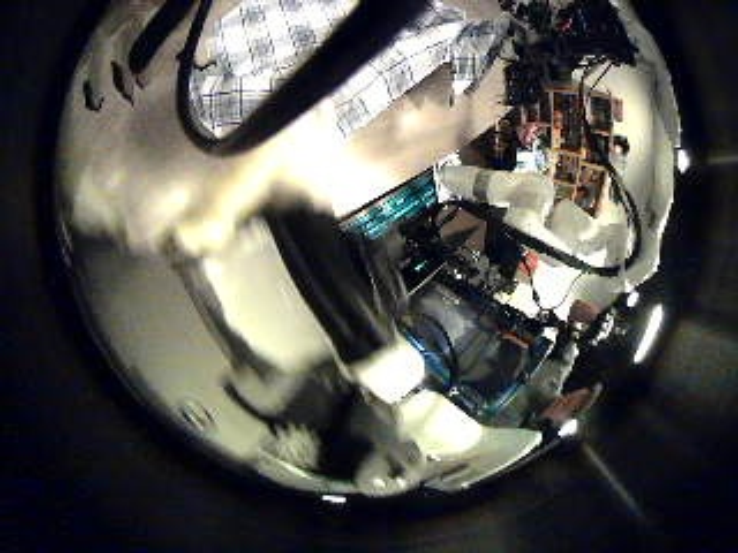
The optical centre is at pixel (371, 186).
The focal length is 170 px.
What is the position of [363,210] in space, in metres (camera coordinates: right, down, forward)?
(-0.022, 0.061, 0.433)

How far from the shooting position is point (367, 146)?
0.29 meters

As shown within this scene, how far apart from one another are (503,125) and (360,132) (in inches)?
97.08

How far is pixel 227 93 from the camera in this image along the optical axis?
6.32 inches

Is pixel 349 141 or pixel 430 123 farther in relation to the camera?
pixel 430 123

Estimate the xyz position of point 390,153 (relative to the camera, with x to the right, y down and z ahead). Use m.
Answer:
(0.035, -0.061, 0.318)

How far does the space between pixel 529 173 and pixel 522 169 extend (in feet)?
4.36

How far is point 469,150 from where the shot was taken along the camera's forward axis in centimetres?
179.5

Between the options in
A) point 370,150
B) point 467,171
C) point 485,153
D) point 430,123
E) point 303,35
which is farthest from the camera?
point 485,153

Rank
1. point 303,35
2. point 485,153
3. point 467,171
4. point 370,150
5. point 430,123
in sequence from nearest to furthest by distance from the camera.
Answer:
point 303,35 < point 370,150 < point 430,123 < point 467,171 < point 485,153

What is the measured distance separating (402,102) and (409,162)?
11.8 cm

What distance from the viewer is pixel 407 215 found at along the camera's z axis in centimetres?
50.7

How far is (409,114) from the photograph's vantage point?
1.044 ft

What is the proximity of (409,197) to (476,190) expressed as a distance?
187 mm

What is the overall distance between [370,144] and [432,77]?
0.702 ft

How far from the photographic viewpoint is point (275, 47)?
0.17m

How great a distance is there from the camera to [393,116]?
30.3 centimetres

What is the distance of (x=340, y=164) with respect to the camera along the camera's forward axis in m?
0.28

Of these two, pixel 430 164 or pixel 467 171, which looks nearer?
pixel 430 164

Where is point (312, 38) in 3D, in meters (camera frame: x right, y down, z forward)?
(-0.083, -0.209, 0.189)

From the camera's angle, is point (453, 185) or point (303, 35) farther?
point (453, 185)

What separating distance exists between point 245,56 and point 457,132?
1.491 feet

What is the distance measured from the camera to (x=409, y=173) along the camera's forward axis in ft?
1.16
